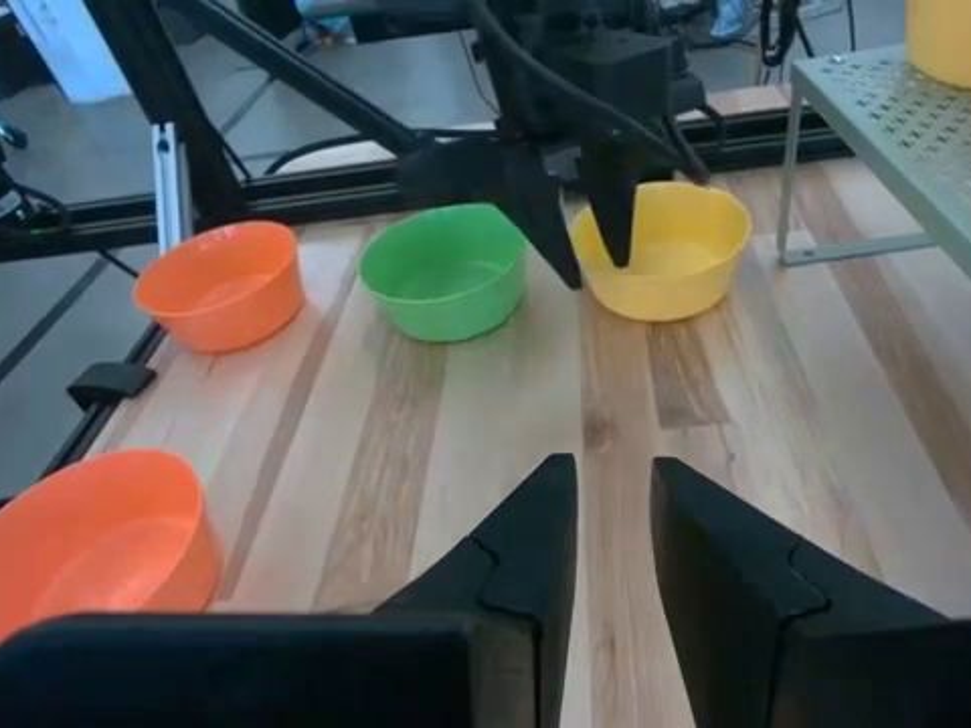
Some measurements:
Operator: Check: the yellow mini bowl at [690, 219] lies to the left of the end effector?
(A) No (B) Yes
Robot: (A) No
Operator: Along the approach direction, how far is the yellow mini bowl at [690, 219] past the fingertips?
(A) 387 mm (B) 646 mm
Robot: (A) 387 mm
